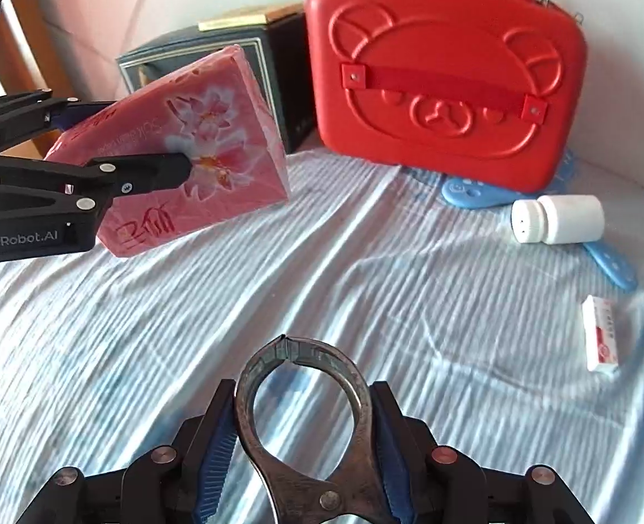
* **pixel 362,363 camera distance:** 25.5 centimetres
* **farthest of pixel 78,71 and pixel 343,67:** Pixel 78,71
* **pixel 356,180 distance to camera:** 39.5 centimetres
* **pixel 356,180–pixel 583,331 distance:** 29.7 centimetres
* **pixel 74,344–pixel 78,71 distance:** 67.4 centimetres
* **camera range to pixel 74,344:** 28.8 centimetres
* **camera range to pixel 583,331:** 24.8 centimetres
